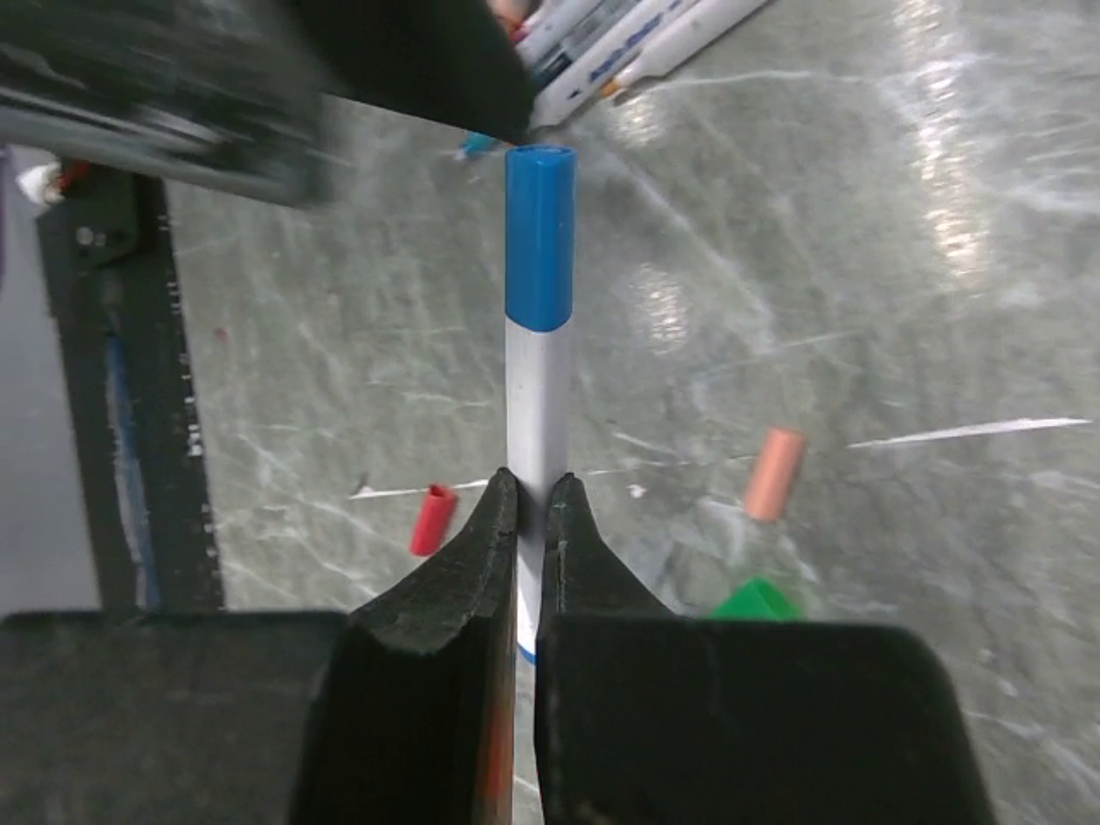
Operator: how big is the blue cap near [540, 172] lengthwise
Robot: Around 3.1 centimetres.
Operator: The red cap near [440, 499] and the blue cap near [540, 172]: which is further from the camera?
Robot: The red cap.
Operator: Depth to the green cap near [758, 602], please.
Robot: Around 22.4 centimetres.
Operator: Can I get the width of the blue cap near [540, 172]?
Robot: Around 1.2 centimetres.
